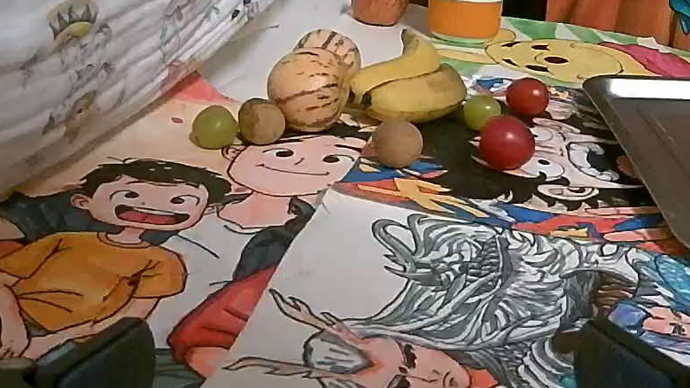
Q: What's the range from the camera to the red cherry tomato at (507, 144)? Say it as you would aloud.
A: thirty-seven centimetres
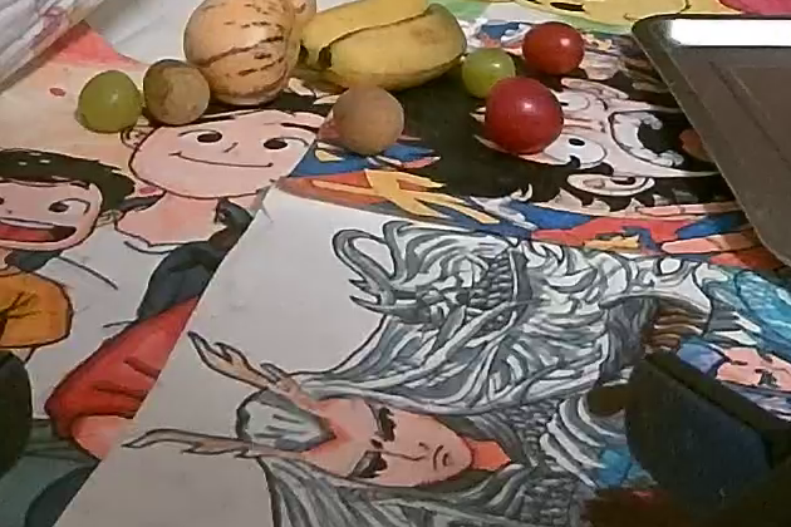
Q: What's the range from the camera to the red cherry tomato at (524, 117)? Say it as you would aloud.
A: thirty-seven centimetres
